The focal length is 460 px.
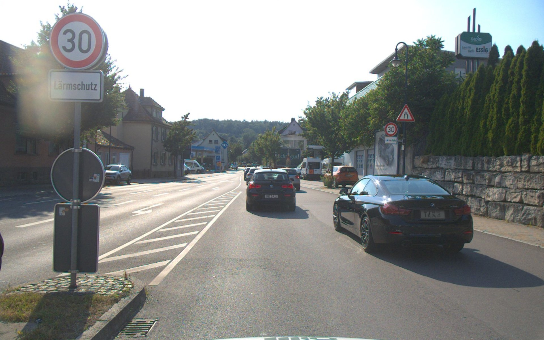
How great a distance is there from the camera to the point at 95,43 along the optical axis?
5.08m

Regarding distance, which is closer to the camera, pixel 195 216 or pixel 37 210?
pixel 195 216

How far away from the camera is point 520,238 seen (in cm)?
985

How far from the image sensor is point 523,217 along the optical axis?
1272 centimetres

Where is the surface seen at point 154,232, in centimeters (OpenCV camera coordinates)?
(-293, 149, 1099)

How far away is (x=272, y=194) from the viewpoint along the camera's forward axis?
49.7ft

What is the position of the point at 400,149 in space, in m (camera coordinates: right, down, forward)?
(6.14, -0.85, 22.63)

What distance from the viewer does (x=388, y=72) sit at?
71.3 ft

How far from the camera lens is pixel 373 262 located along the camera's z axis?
7.59m

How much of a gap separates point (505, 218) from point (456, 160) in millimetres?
3890

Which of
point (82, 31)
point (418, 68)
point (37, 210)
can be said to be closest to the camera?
point (82, 31)

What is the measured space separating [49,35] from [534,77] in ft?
44.2

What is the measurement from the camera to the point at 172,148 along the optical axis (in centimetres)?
5548

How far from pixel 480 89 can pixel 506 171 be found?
3.61 metres

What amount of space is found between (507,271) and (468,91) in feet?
39.3

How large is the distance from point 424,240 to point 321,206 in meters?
10.8

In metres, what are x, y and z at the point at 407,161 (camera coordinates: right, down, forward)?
(6.21, -0.24, 21.62)

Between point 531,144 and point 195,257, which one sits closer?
point 195,257

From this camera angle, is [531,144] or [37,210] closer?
[531,144]

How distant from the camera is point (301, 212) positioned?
15.8 meters

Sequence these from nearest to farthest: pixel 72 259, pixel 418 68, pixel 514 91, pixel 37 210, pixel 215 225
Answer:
pixel 72 259
pixel 215 225
pixel 514 91
pixel 37 210
pixel 418 68

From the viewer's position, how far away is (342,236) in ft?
34.0

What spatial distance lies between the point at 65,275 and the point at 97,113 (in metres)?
24.1
